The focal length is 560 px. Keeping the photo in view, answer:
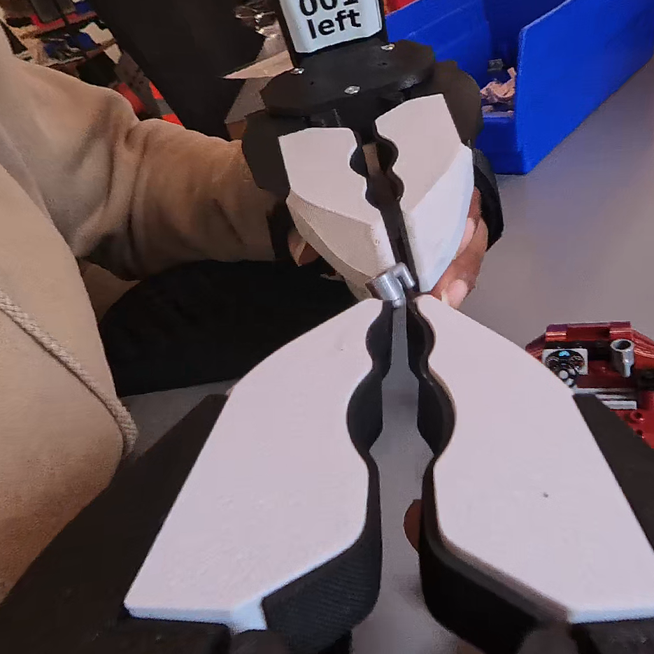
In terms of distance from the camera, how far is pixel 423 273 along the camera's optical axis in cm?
15.2

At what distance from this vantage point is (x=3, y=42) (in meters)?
0.358

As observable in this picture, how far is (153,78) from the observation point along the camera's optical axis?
1.032 meters

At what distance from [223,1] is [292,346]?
1390 millimetres

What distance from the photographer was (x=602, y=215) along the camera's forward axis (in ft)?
1.109

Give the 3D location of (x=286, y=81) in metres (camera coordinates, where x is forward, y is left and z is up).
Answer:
(0.243, 0.015, 0.103)

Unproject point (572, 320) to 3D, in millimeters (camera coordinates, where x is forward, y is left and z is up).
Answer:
(273, -126, 4)

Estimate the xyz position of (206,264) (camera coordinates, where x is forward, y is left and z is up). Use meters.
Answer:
(0.430, 0.084, 0.046)

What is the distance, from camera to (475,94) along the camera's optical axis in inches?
8.00

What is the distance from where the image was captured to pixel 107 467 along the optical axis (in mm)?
264

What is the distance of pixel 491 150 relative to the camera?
41.6 centimetres

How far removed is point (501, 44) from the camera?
0.646 m

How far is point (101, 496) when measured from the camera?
83 mm
